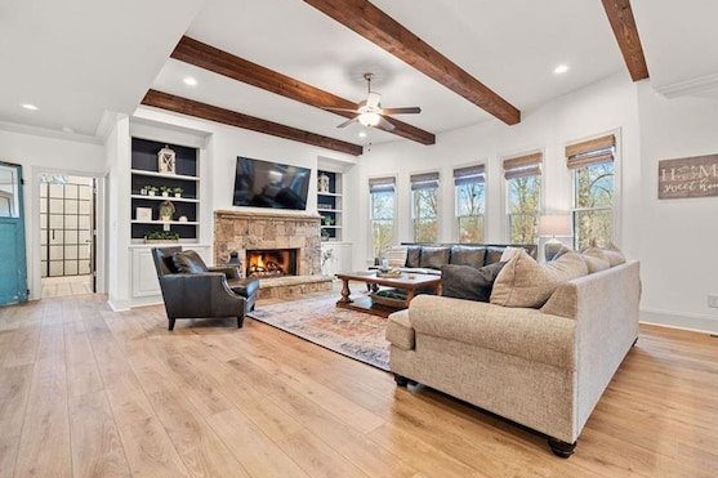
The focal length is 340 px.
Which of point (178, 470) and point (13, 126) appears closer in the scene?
point (178, 470)

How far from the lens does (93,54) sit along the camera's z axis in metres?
3.09

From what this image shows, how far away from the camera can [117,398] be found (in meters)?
2.18

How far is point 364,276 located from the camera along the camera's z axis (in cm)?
454

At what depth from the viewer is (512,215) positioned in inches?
215

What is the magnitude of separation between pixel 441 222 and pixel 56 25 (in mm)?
5503

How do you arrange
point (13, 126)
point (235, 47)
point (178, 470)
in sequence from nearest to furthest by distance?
point (178, 470), point (235, 47), point (13, 126)

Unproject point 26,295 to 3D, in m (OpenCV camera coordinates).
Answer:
(-4.87, 0.83, 5.20)

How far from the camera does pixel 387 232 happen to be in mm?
7351

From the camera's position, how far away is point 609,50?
3.44 meters

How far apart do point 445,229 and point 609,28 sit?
3.76 meters

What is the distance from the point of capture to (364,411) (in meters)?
1.97

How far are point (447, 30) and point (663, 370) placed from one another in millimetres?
3332

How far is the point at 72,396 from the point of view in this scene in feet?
7.29

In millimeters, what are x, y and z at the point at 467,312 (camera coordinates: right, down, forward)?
(594, 398, 1838)

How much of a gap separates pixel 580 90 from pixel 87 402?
5882 millimetres

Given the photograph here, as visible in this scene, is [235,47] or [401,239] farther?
[401,239]

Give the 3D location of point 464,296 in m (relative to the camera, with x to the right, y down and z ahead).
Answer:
(0.63, 0.34, 1.99)

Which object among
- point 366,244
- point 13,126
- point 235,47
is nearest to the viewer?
point 235,47

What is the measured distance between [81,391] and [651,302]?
17.2ft

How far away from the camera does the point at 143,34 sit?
2759 mm

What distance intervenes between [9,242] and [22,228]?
0.29m
